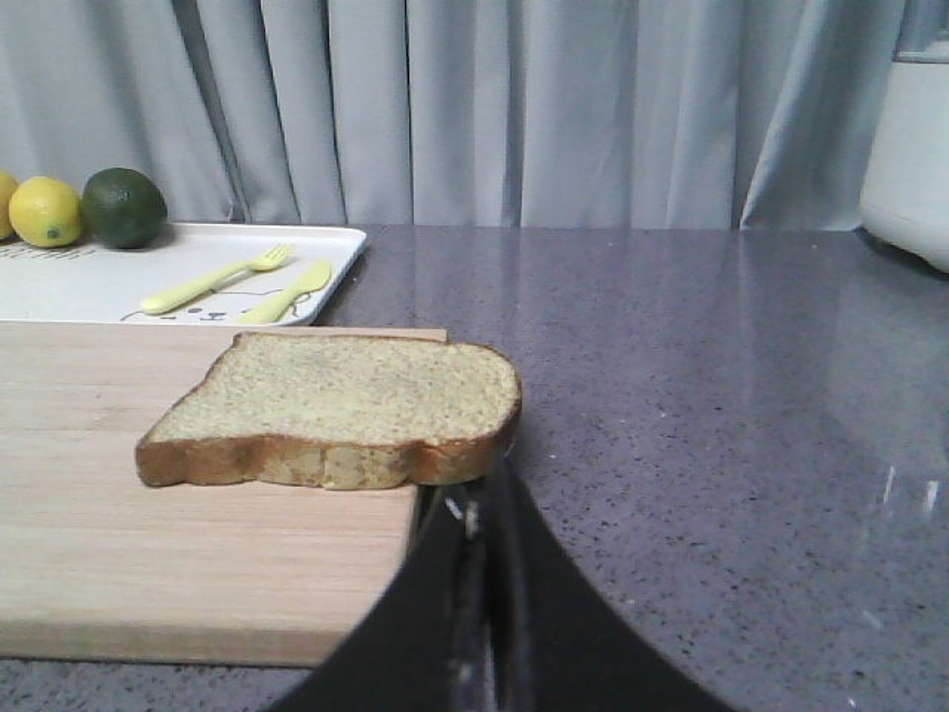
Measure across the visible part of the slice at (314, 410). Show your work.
Real span ≈ 14.2 cm
Endpoints: (171, 408), (518, 414)
Span in the image = √((518 − 171)² + (414 − 408)²) = 347 px
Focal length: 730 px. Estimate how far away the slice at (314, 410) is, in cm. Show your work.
Depth = focal length × real span ÷ span in the image = 730 × 14.2 ÷ 347 = 29.9 cm
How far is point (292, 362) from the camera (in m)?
0.345
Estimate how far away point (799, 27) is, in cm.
66.5
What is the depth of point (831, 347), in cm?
46.3
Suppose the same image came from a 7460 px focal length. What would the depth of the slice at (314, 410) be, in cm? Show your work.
Depth = focal length × real span ÷ span in the image = 7460 × 14.2 ÷ 347 = 305.3 cm
